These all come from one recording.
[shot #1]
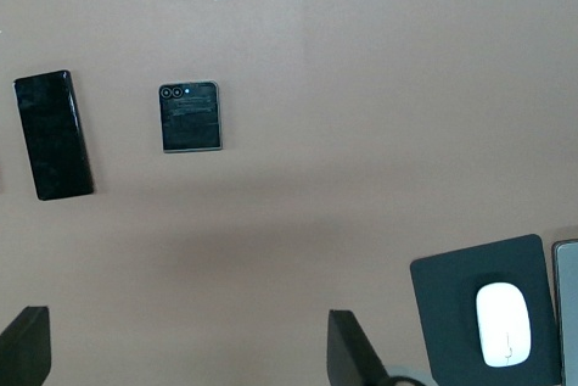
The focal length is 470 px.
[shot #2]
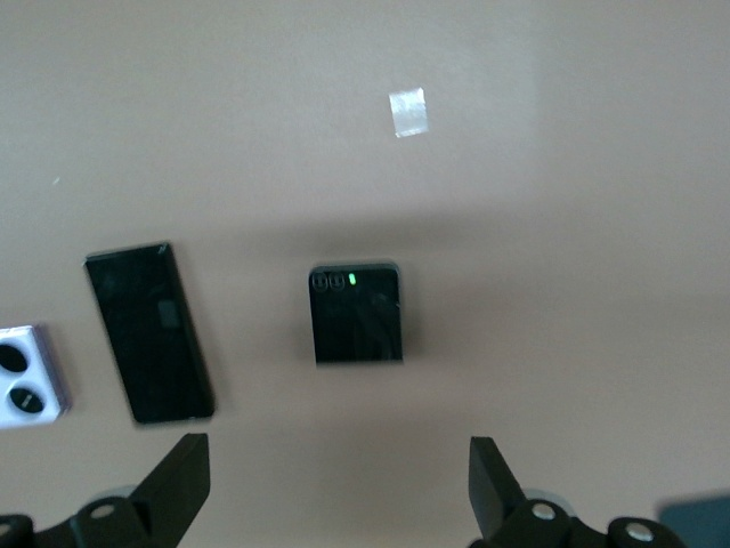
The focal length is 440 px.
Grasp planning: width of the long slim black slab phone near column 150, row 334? 7.3 centimeters.
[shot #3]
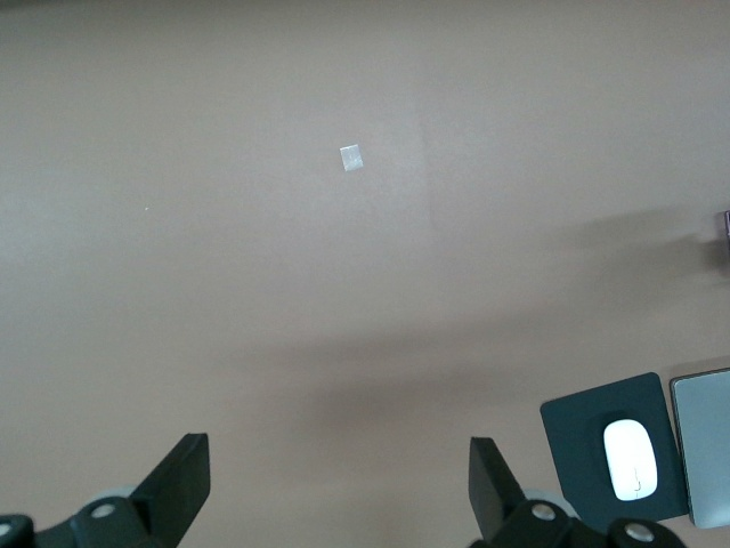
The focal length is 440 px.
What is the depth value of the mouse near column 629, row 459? 57.2 centimeters.
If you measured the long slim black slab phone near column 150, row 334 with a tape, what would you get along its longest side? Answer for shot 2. 15.3 centimeters.
